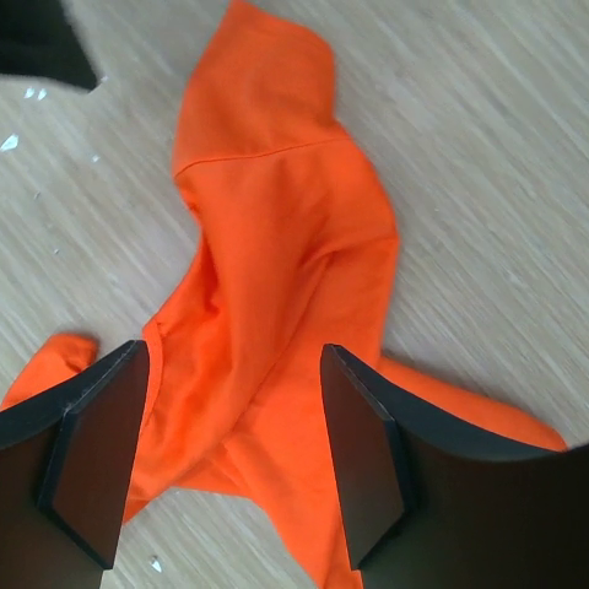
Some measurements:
Please tell me the depth of the orange cloth seen at x=291, y=273 as seen from the camera.
30.6 cm
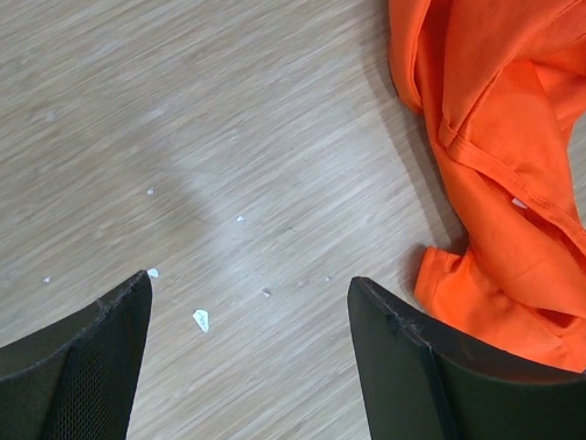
Please tell me the depth of the orange cloth seen at x=508, y=34 as seen from the camera.
25.1 cm
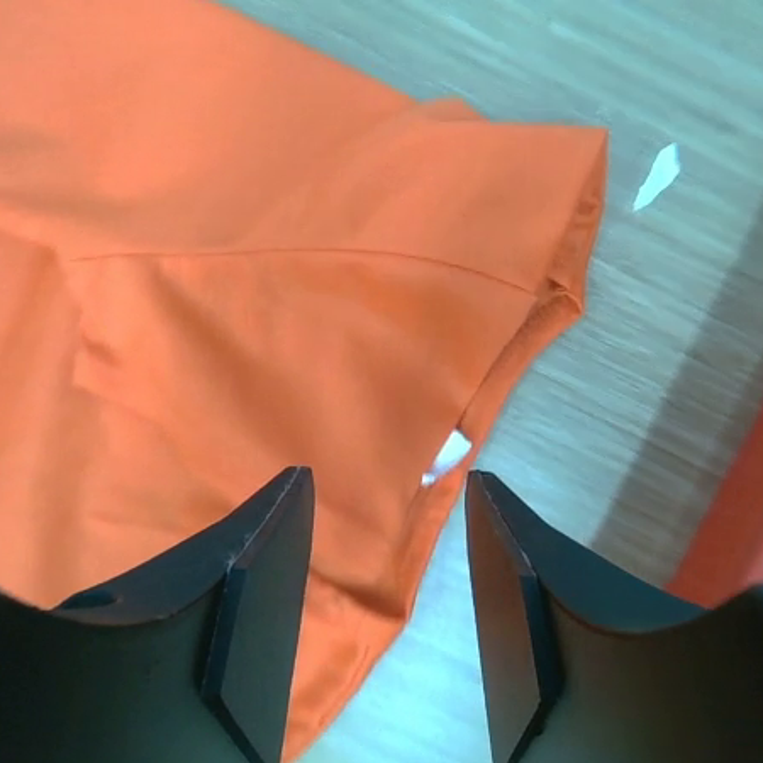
Please tell me the depth of the orange cloth seen at x=175, y=261 as seen from the camera.
26.3 cm
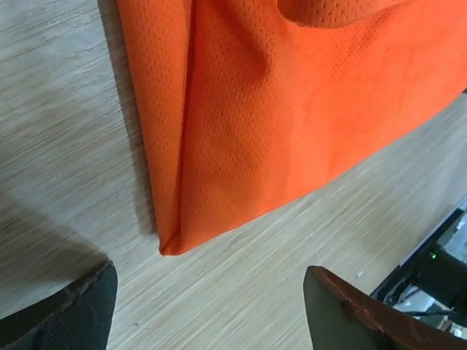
Please tell me the depth of the orange t-shirt seen at x=278, y=69 as seen from the camera.
11.5 cm
